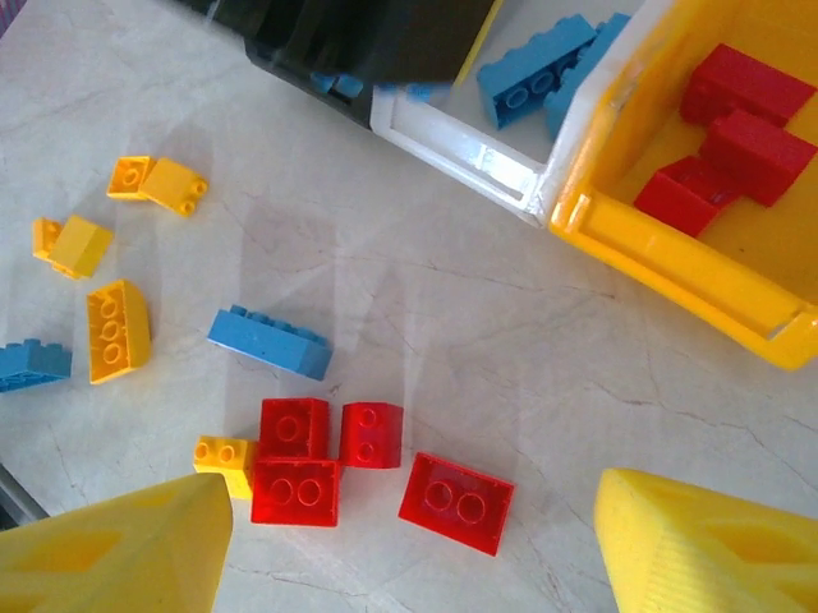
Determine the physical width of the red lego located at x=453, y=502.
a) 1.6 cm b) 3.1 cm c) 6.2 cm
Answer:
b
Determine the physical width of the blue lego located at x=269, y=342.
a) 11.0 cm b) 2.4 cm c) 5.2 cm
Answer:
b
In the real world which is larger: the blue lego located at x=269, y=342 or the red lego located at x=453, y=502?
a) the blue lego b) the red lego
Answer:
a
